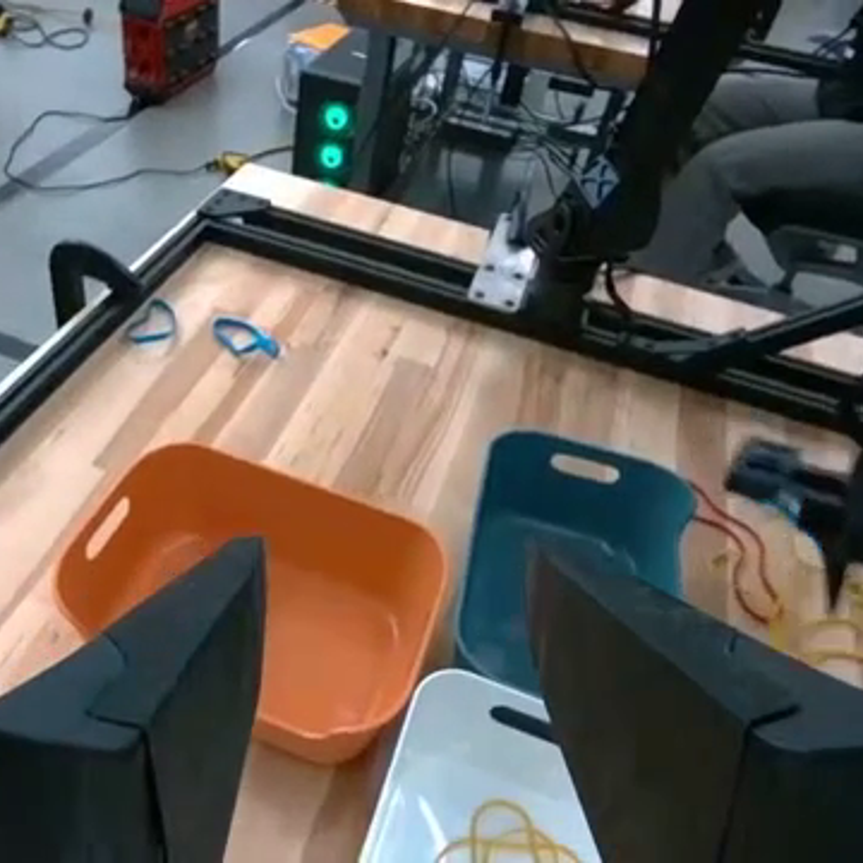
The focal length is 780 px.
hand lateral shift for the white basket near <468, 763> (metres): right by 0.067
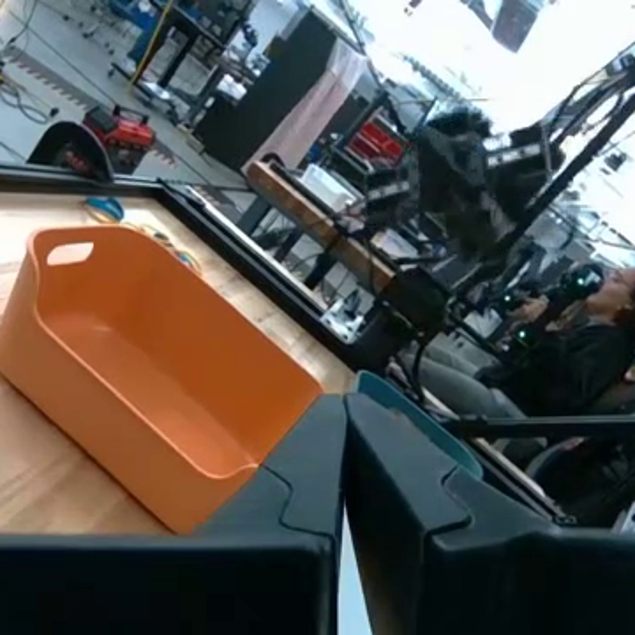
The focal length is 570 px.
hand lateral shift for the orange basket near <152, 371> (metres): left by 0.119
